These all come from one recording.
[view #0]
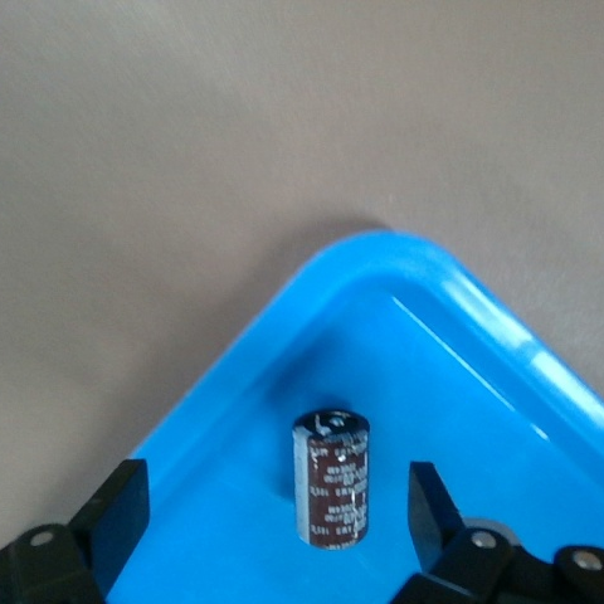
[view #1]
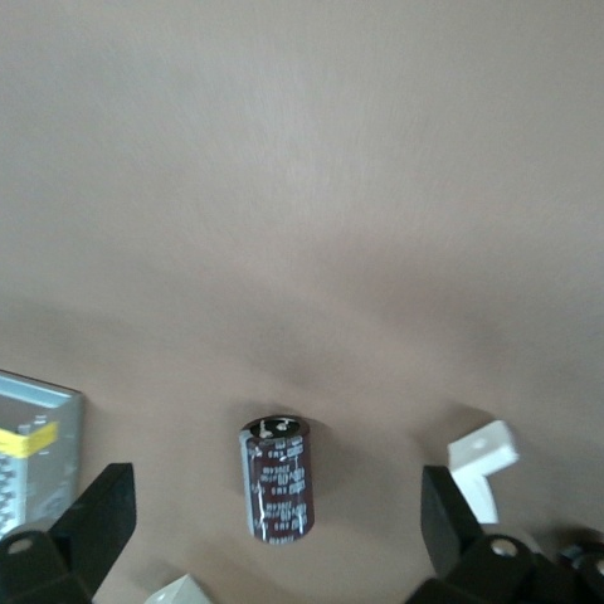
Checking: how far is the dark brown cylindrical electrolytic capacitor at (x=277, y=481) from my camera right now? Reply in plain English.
Roughly 0.200 metres from the viewpoint.
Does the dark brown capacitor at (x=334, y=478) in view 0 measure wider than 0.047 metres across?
Nope.
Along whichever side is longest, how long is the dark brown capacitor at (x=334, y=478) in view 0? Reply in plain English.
Around 0.052 metres, longest side.
